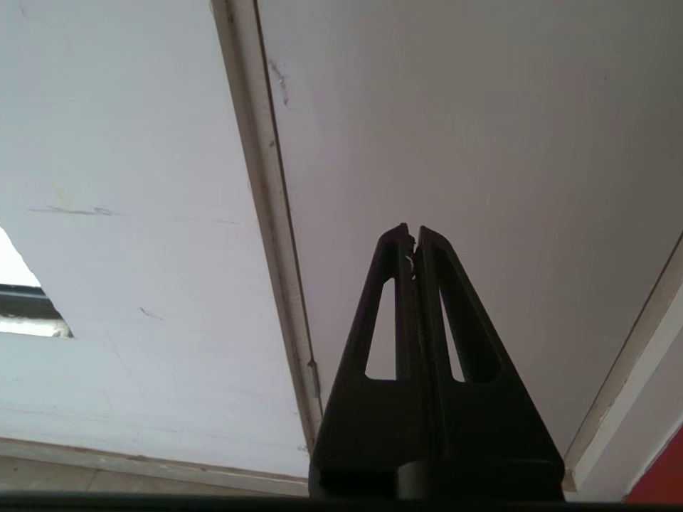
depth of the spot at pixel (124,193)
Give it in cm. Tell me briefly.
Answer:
Depth: 62.0 centimetres.
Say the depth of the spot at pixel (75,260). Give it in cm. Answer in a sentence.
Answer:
It's about 72.7 centimetres away.
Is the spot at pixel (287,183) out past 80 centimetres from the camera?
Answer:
No
